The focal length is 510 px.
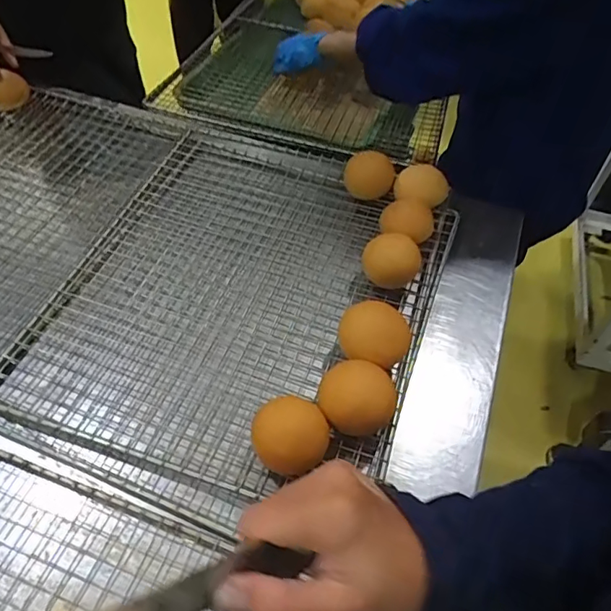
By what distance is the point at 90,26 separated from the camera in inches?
42.34

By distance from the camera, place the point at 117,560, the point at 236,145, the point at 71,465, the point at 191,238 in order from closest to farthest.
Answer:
the point at 117,560 < the point at 71,465 < the point at 191,238 < the point at 236,145

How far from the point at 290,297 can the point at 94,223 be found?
0.302 m

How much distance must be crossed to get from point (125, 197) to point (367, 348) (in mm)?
427

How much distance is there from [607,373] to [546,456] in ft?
1.044

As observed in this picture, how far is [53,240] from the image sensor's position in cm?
69.9

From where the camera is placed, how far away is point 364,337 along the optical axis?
572 mm

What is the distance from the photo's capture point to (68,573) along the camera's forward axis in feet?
1.489

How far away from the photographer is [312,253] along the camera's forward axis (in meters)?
0.707

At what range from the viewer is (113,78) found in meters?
1.153

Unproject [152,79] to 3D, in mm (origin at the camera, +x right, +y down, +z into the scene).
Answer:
(-605, -897, 2024)

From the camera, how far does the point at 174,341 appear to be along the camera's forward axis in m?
0.611

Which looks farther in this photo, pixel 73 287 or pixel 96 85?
pixel 96 85

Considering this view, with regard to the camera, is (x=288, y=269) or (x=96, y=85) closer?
(x=288, y=269)

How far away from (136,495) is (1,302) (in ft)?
1.030

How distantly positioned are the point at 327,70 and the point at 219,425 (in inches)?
28.20

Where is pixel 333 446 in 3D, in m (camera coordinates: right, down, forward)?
(0.028, 0.143, 0.517)

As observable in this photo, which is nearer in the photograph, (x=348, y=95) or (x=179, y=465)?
(x=179, y=465)

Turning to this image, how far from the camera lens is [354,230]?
71.1 centimetres

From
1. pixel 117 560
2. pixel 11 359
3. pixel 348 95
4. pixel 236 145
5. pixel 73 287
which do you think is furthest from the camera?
pixel 348 95

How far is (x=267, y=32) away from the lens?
107.5 cm

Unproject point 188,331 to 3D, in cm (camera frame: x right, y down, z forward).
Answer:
(-14.3, 3.1, 62.3)

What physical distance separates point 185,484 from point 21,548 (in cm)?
15.2
